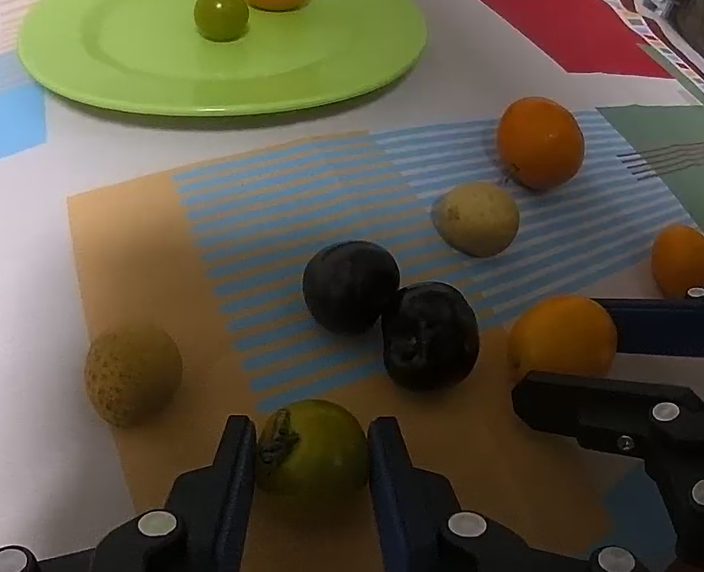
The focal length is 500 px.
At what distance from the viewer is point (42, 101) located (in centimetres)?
19.2

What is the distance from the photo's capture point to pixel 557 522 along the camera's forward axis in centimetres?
13.2

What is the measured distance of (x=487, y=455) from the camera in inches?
5.53

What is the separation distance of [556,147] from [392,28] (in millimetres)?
119

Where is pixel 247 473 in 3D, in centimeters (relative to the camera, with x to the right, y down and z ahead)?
(-2.2, 3.9, 9.8)

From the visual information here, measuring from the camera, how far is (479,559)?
0.223ft

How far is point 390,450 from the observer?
0.342 ft

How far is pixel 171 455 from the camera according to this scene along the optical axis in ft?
0.403

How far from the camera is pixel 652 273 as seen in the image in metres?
0.197

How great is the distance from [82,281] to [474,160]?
169 millimetres

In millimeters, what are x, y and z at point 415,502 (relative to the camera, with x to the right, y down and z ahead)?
(12, 40, 86)

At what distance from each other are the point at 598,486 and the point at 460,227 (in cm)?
10.0

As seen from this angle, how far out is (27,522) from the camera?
0.333 feet

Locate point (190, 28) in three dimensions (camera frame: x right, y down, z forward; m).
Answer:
(-0.084, -0.140, 0.233)

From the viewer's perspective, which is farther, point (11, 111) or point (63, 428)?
point (11, 111)

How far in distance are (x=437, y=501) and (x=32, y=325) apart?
0.129m

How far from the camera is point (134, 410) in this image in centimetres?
11.5

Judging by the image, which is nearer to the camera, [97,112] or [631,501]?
[631,501]

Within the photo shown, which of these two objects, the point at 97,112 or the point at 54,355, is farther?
the point at 97,112

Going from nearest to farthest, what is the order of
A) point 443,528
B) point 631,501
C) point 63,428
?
point 443,528
point 63,428
point 631,501

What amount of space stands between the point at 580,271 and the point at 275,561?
15.8cm

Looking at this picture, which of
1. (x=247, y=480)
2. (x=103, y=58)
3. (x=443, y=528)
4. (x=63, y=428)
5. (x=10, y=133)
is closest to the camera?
(x=443, y=528)

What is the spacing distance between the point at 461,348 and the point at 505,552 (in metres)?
0.070
